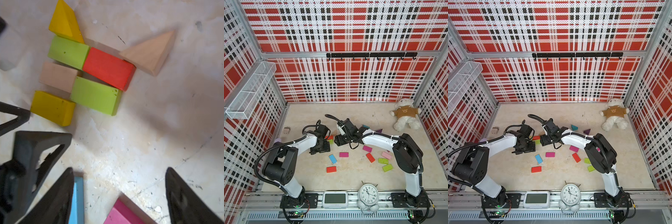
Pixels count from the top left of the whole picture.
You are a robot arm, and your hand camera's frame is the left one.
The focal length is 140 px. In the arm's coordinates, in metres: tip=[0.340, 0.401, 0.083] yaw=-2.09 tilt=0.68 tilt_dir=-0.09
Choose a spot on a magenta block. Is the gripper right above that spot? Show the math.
Magenta block: pixel (122, 213)
Where the gripper would land: (137, 154)
Gap right in the image: about -0.014 m
Gap up in the image: about -0.054 m
Image right, in the arm's axes = (cos(yaw), sin(yaw)) = (cos(-2.09), sin(-2.09)) = (-0.496, -0.868)
Image up, in the arm's axes = (-sin(yaw), cos(yaw)) = (0.868, -0.496)
Move = gap right * image right + gap up * image up = -0.014 * (-0.496, -0.868) + (-0.054) * (0.868, -0.496) = (-0.040, 0.039) m
Target = tip + move = (0.340, 0.401) + (-0.040, 0.039) = (0.300, 0.440) m
Length of the move = sqrt((-0.040)^2 + 0.039^2) = 0.056 m
Lined up (within 0.02 m)? 0.056 >= 0.02, so no
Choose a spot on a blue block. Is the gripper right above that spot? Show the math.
Blue block: pixel (77, 202)
Where the gripper would land: (137, 154)
Gap right in the image: about -0.070 m
Gap up in the image: about -0.055 m
Image right, in the arm's axes = (cos(yaw), sin(yaw)) = (cos(-2.09), sin(-2.09)) = (-0.496, -0.868)
Image up, in the arm's axes = (-sin(yaw), cos(yaw)) = (0.868, -0.496)
Move = gap right * image right + gap up * image up = -0.070 * (-0.496, -0.868) + (-0.055) * (0.868, -0.496) = (-0.013, 0.088) m
Target = tip + move = (0.340, 0.401) + (-0.013, 0.088) = (0.327, 0.489) m
Length of the move = sqrt((-0.013)^2 + 0.088^2) = 0.089 m
Lined up (within 0.02 m)? 0.089 >= 0.02, so no
